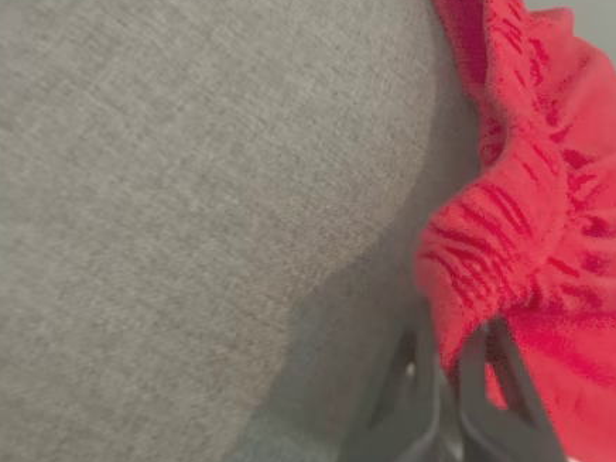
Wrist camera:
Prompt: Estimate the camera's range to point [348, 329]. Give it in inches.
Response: 5.6

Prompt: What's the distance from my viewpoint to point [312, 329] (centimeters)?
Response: 13.9

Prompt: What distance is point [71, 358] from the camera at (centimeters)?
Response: 11.8

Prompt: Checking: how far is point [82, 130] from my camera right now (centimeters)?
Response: 13.3

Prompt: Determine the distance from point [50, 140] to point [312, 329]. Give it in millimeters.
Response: 57

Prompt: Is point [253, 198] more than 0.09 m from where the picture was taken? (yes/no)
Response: Yes.

